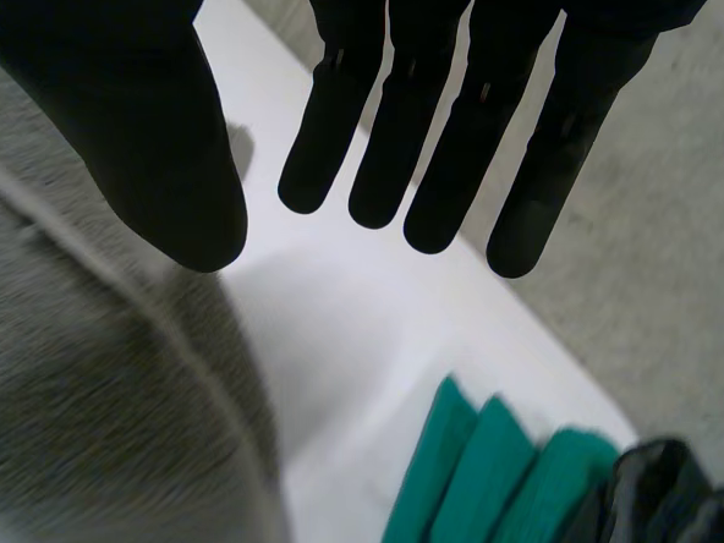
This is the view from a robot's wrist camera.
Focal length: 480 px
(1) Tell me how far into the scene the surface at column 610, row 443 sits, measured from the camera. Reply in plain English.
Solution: 34.7 centimetres or so.
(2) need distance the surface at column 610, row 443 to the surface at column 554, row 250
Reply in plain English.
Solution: The distance is about 24.8 centimetres.
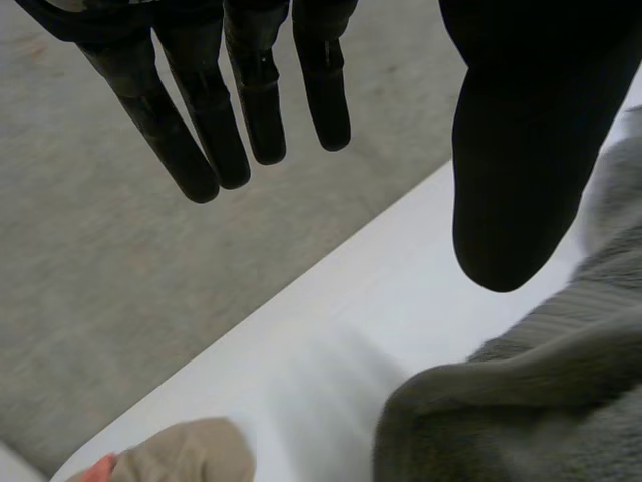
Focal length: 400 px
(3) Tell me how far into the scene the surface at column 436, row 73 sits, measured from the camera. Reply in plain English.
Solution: 57.0 centimetres or so.
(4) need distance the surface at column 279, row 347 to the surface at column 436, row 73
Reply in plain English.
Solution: The distance is about 44.5 centimetres.
